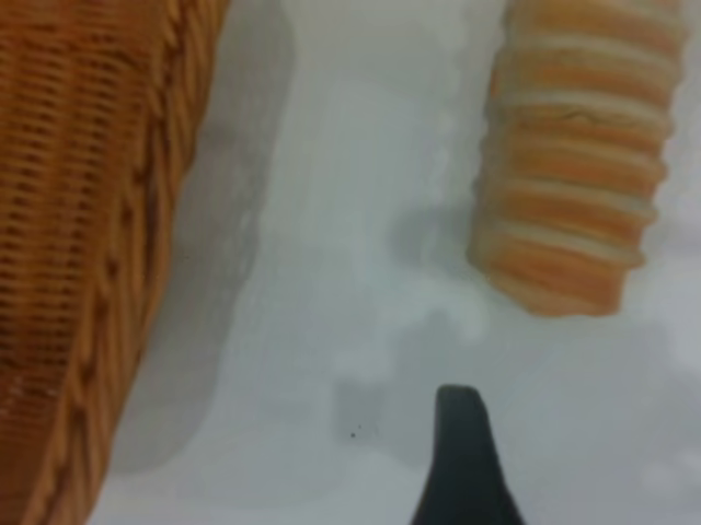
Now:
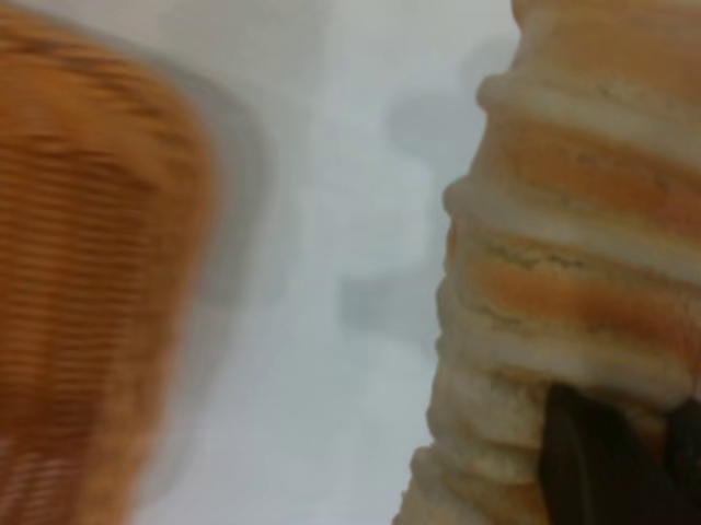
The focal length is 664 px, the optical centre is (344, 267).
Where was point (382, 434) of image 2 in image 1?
[427, 349]
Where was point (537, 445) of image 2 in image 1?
moved
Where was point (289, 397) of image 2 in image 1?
[312, 315]
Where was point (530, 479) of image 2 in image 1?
moved
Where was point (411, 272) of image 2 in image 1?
[439, 149]
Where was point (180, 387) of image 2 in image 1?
[182, 316]
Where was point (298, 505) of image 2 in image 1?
[334, 449]
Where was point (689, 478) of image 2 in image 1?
on the gripper
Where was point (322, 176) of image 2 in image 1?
[325, 48]
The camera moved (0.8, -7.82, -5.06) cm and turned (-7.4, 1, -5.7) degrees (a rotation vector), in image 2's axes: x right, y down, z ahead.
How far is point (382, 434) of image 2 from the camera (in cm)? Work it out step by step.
Same point in image 1: (427, 349)
Lens distortion: small
Corrected for the turn = (427, 349) rotated by (7.4, -1, 5.7) degrees = (410, 270)
Shift in y = 270 - 434 = -164 px
Pixels from centre = 270 - 267 = 3 px
Depth = (focal length * move down - pixels from centre * move ahead) / shift = (664 * (-7.82) - 3 * (-5.06)) / (-164) = (-5192.48 - (-15.18)) / (-164) = -5177.3 / (-164) = 31.6 cm
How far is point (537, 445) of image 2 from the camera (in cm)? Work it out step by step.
Same point in image 1: it moved, so can't triangulate
Depth by eye: about 12.0 cm
